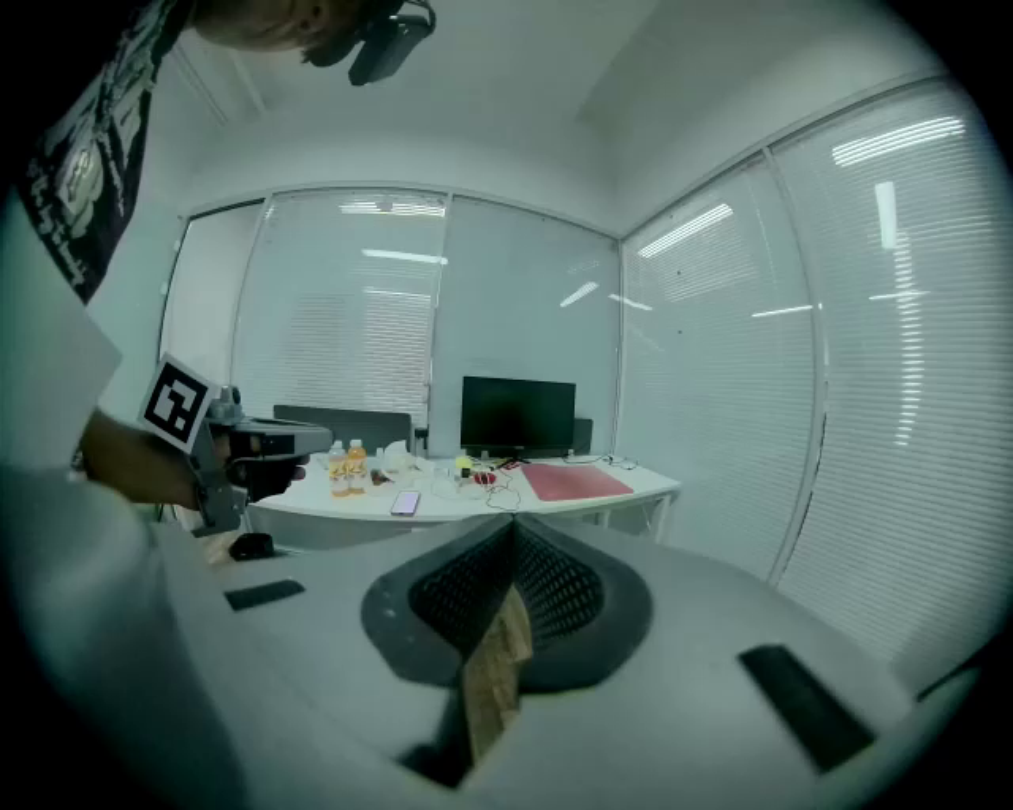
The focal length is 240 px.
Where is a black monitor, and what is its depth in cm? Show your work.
Pixel: (519, 415)
Edges: (461, 414), (575, 420)
Size in pixels = sqrt((575 - 461)^2 + (420 - 414)^2) = 114 px
Physical size: about 62.0 cm
Distance = focal length * physical size / size in pixels = 240 * 62.0 / 114 = 130.5 cm
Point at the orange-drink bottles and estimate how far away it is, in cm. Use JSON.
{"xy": [353, 470], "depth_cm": 75.5}
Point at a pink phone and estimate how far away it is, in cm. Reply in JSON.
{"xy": [407, 502], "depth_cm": 75.6}
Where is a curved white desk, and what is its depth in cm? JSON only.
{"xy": [478, 505], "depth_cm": 81.6}
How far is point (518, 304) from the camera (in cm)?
138.2
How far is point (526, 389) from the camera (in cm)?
124.8
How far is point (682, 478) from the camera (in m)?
1.06
